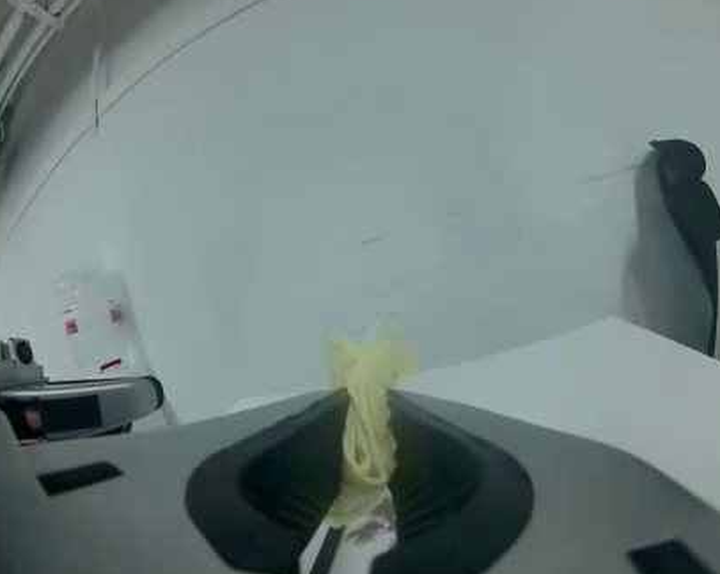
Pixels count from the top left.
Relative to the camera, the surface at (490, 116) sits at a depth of 653 millimeters.
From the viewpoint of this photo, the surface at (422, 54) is 655 millimeters away.
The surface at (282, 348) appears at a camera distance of 906 millimeters.
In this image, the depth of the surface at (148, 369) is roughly 1107 millimeters.
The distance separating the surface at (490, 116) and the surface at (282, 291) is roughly 861 millimeters.
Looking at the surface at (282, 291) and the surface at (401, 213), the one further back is the surface at (282, 291).
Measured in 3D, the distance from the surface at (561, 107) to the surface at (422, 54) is 476 millimeters.
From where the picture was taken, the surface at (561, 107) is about 597 millimeters away.
